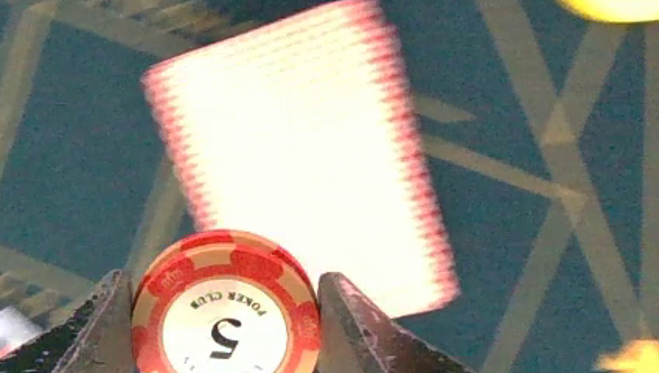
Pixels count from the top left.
Prompt: What's the depth of the spot at pixel (555, 285) in this frame? Use a full sentence.
Response: The spot at pixel (555, 285) has a depth from the camera of 0.235 meters.

Prompt: Quick one: depth of the spot at pixel (254, 84)? Use a full sentence.
Response: The spot at pixel (254, 84) has a depth from the camera of 0.205 meters.

Prompt: in the picture how much farther away the spot at pixel (123, 94) is than the spot at pixel (160, 345)
Use a full sentence.
Response: Behind the spot at pixel (160, 345), at a greater camera distance, sits the spot at pixel (123, 94), by 0.084 meters.

Prompt: how far away is the spot at pixel (460, 2) from the camera in this shot
Use a full sentence.
Response: Along the camera's viewing axis, the spot at pixel (460, 2) is 0.224 meters out.

Prompt: Estimate the distance between the camera and the spot at pixel (563, 322). Use a full sentence.
Response: The distance from the camera to the spot at pixel (563, 322) comes out to 0.237 meters.

Prompt: How much distance separates the camera from the spot at pixel (463, 30)? Use a full sentence.
Response: Measured from the camera, the spot at pixel (463, 30) is 0.225 meters away.

Prompt: What's the distance between the spot at pixel (123, 94) and the spot at pixel (160, 345)? Use a full sentence.
Response: From the spot at pixel (123, 94) to the spot at pixel (160, 345) it is 0.111 meters.

